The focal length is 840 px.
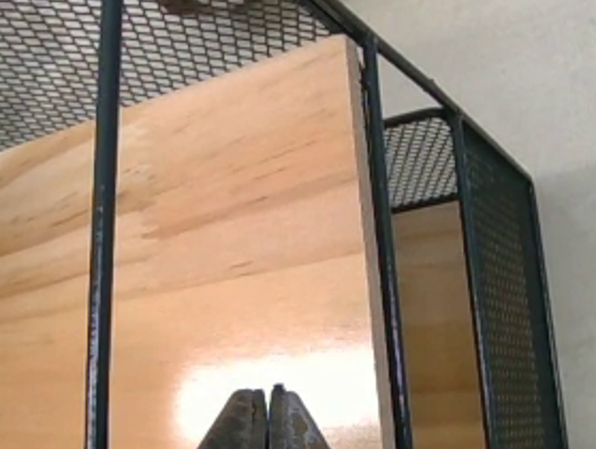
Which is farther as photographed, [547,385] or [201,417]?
[547,385]

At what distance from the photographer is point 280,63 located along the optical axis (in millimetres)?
213

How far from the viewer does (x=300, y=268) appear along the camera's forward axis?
0.199 m

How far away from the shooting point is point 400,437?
0.616 ft

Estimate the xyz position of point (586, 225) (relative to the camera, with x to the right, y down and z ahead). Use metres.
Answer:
(0.113, 0.001, 0.335)

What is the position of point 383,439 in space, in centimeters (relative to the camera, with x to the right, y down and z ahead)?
(1.9, 4.7, 18.0)

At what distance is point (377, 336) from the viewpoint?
0.188m

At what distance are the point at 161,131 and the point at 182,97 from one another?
11 mm

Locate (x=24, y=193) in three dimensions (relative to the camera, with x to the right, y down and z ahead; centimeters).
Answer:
(-8.3, -0.9, 25.3)

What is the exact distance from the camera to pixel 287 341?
0.197 metres

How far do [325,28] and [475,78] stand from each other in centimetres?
17.4

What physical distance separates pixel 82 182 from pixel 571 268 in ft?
0.641

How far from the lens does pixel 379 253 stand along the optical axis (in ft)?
0.648

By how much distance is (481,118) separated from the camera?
0.366 m

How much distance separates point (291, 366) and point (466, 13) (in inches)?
9.26

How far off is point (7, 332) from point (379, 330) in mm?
119

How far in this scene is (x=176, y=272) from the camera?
21.8 centimetres

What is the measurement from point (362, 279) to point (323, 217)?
0.060ft

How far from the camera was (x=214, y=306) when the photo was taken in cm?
20.9
